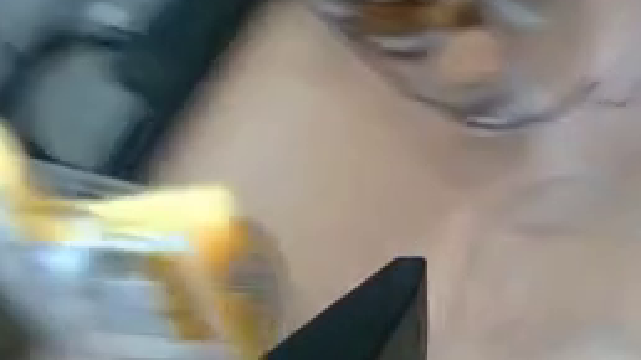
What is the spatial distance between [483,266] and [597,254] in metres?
0.051

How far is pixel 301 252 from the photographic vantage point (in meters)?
0.388

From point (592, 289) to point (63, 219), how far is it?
20.6 centimetres

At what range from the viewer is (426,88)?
409 mm

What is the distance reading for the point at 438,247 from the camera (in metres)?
0.366

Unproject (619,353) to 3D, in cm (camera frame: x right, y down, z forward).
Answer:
(12.1, 7.1, 31.4)

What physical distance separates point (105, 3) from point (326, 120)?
152.4cm

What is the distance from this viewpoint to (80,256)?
0.266 metres

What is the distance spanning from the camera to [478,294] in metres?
0.348

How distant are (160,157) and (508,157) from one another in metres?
0.183

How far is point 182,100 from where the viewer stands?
17.56 inches

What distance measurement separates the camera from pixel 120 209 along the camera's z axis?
26.6cm

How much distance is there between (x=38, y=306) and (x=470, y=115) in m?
0.182

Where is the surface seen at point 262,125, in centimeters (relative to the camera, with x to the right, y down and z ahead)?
(-2.8, -2.9, 43.3)

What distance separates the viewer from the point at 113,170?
16.91 inches

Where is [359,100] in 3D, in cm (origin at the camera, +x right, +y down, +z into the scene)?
(2.1, -4.1, 42.0)

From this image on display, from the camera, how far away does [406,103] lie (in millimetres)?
409

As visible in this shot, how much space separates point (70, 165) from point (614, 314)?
27.9cm
